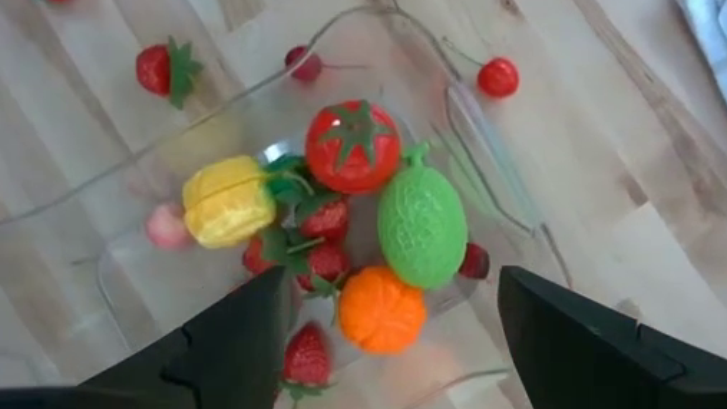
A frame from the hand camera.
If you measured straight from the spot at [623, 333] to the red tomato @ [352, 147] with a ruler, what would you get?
approx. 19.0 cm
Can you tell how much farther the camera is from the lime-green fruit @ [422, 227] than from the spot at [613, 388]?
approx. 18.5 cm
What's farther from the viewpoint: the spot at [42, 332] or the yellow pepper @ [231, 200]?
the spot at [42, 332]
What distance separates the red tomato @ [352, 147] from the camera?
approx. 24.9 cm
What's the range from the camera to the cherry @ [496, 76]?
approx. 28.1 cm
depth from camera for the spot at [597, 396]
approx. 7.2 cm
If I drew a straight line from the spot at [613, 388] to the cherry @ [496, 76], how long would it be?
approx. 24.1 cm
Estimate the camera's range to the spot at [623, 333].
approx. 7.2 cm
